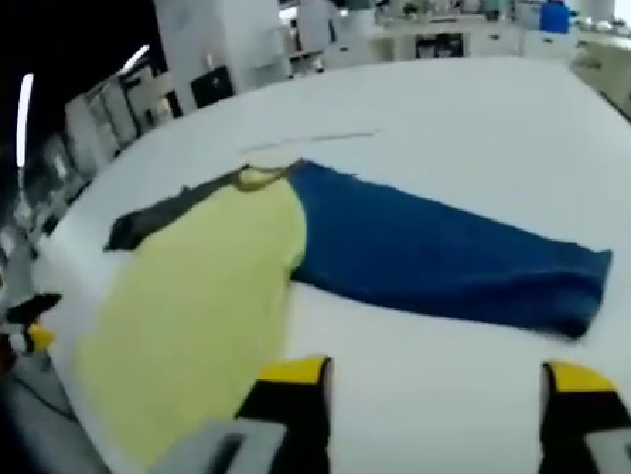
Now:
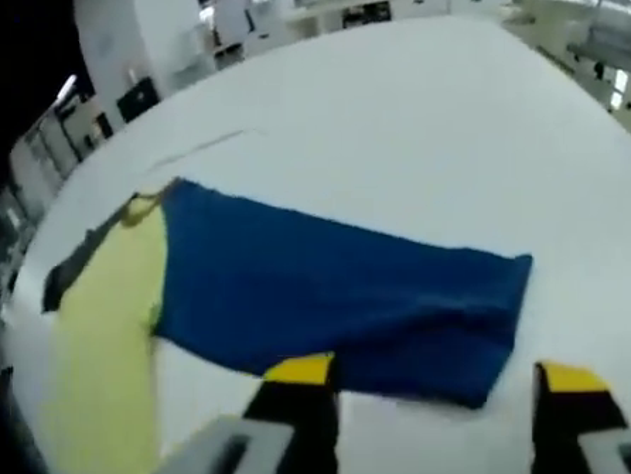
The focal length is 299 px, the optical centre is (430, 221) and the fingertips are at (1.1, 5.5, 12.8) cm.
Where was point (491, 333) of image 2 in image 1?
[583, 293]
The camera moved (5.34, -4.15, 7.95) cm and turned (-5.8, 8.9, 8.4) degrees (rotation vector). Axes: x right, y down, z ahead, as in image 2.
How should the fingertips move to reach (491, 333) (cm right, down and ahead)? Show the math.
In image 1: (583, 293)
Lens distortion: large, but it mostly cancels out here
Without the rotation = (583, 293) rotated by (5.8, -8.9, -8.4) degrees = (533, 240)
Disparity in y = 240 - 333 = -93 px
Pixels from centre = 240 - 221 = 19 px
Depth = (focal length * move down - pixels from centre * move ahead) / disparity = (299 * (-4.15) - 19 * 7.95) / (-93) = (-1240.85 - 151.05) / (-93) = -1391.9 / (-93) = 15.0 cm
Right of the camera ≈ 3.2 cm
Down from the camera ≈ 5.9 cm
Offset = (right, down, depth) - fingertips = (3.2, 5.9, 15.0) - (1.1, 5.5, 12.8) = (2.1, 0.4, 2.2) cm
Would closing now pinch that exact spot? no
